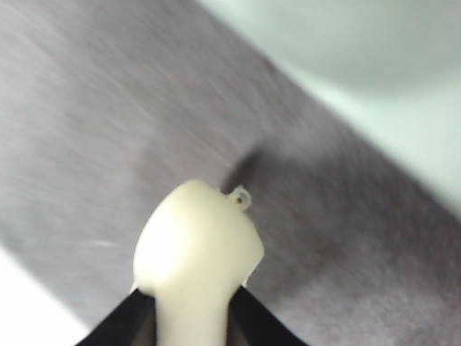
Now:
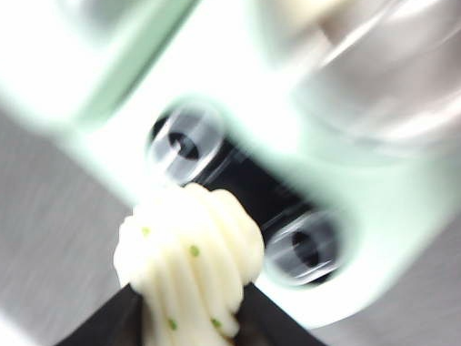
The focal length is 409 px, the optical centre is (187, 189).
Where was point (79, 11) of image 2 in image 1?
out of view
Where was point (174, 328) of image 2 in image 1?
moved
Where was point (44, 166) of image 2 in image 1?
[240, 133]
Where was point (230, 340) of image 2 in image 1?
moved
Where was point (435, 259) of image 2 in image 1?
out of view
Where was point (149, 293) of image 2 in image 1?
moved
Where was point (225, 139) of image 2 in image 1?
out of view
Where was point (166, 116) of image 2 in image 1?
out of view
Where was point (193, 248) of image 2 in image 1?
moved
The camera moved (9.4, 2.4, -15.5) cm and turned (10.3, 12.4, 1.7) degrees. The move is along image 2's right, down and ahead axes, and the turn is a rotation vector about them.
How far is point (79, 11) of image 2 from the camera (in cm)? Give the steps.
Match in image 1: out of view, so can't triangulate
Estimated depth ≈ 18.5 cm
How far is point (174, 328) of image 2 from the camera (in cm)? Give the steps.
Match in image 1: it moved, so can't triangulate
Estimated depth ≈ 10.5 cm
